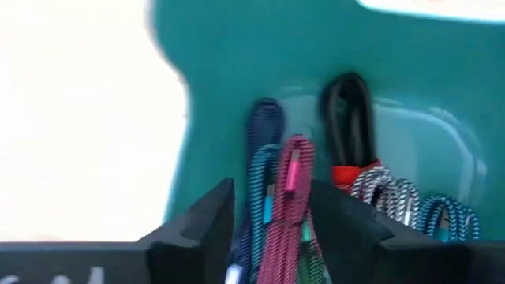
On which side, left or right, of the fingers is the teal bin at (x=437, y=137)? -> Right.
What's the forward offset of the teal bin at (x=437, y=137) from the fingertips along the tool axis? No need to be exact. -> 6 cm.
